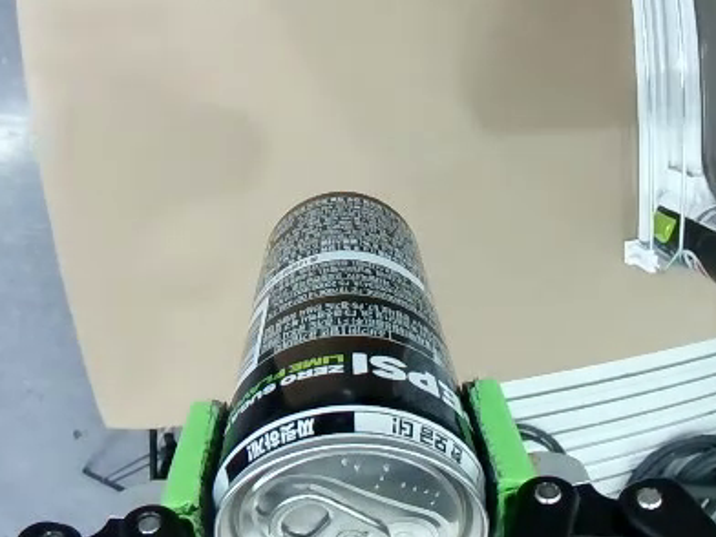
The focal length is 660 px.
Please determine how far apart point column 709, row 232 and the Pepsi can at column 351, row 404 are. Looks like 0.410 metres.
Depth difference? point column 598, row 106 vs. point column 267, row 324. The gap is 0.345 metres.
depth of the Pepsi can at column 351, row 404 It's roughly 0.115 metres from the lens.
